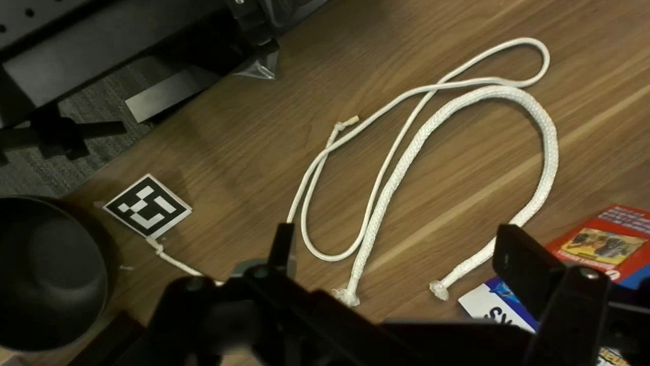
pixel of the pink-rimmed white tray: No pink-rimmed white tray in view
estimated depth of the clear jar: Not in the image
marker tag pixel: x=148, y=206
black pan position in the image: x=50, y=275
